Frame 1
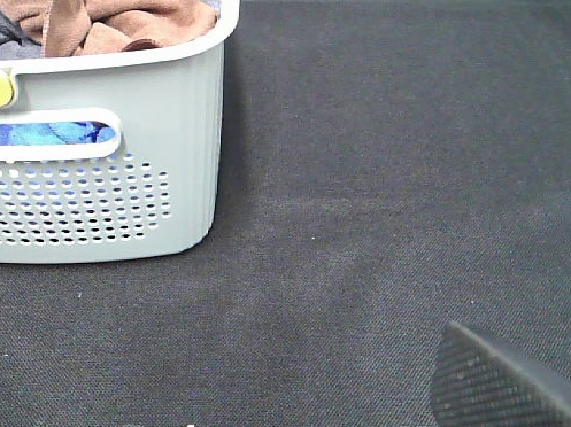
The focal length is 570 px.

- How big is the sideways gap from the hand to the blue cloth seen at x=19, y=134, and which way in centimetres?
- left 13.2cm
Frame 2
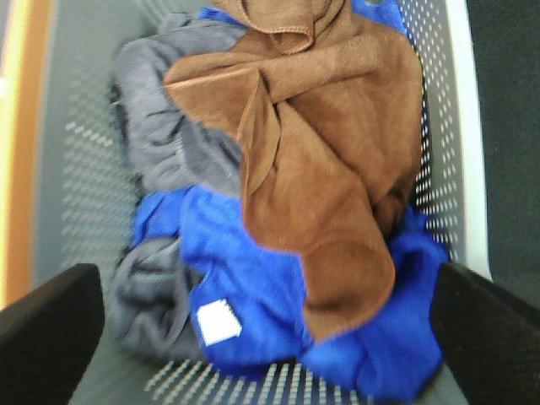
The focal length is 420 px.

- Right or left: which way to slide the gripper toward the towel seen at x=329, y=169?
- right
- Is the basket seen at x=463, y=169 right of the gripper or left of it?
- right
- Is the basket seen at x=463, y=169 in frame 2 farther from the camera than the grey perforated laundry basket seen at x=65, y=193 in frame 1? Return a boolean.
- false
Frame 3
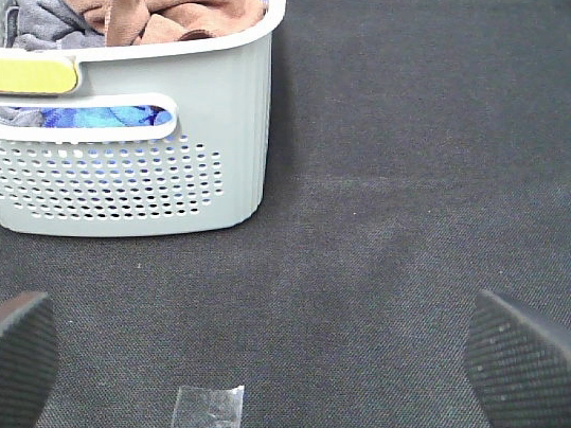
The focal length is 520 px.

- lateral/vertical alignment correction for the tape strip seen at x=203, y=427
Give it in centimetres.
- left 3.6cm; down 19.1cm
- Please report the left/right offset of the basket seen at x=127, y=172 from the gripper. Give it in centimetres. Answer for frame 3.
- left 9.3cm
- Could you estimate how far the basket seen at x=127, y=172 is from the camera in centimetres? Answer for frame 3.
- 37.0cm
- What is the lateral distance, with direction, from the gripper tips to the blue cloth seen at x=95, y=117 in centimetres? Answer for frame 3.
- left 12.5cm
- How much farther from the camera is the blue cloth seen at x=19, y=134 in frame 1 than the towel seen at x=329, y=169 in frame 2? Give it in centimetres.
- 9.7cm
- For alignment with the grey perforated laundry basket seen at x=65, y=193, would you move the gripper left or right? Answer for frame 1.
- left
